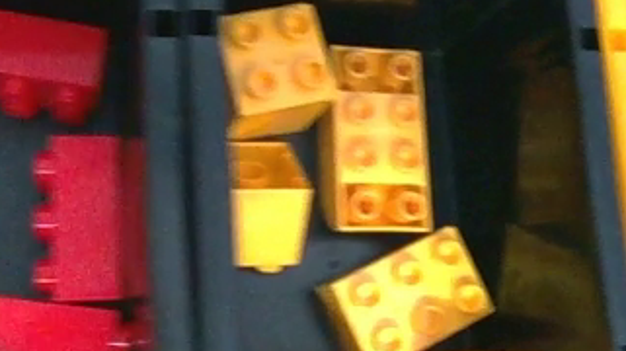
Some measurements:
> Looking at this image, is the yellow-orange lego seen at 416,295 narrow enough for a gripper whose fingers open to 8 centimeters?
Yes
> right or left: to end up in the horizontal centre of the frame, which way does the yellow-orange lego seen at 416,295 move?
left
